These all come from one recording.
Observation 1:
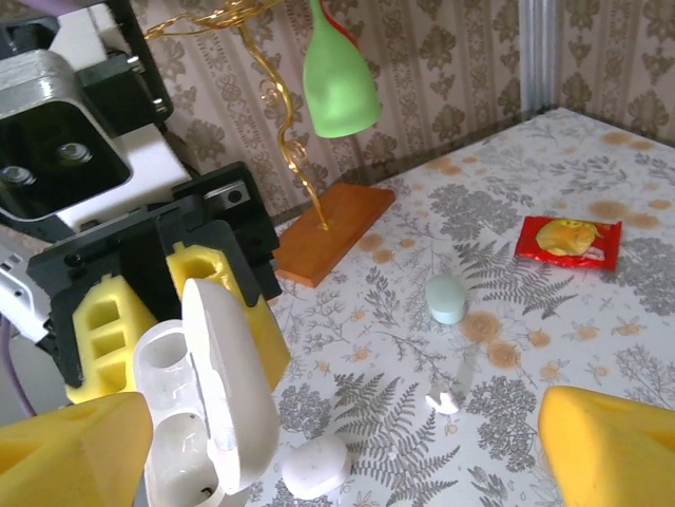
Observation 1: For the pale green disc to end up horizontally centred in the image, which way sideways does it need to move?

Left

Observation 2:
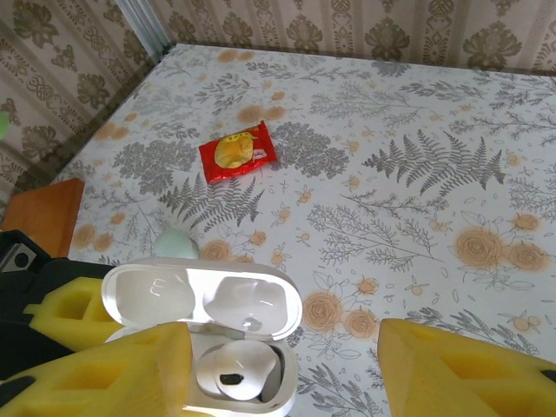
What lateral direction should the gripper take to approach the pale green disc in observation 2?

Left

